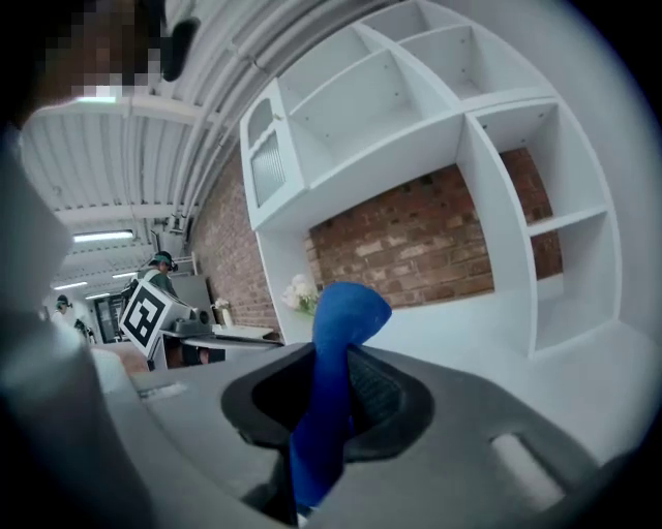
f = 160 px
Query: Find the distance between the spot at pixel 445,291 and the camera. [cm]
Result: Depth: 49.8 centimetres.
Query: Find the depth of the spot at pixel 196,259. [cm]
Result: I'd estimate 235.0 centimetres.
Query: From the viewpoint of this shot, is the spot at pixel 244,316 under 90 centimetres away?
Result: Nope
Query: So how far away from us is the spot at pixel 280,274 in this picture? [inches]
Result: It's 23.7 inches away.
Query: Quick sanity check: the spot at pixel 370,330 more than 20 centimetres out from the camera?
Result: Nope
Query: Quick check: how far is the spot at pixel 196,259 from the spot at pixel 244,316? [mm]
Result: I get 1985 millimetres.
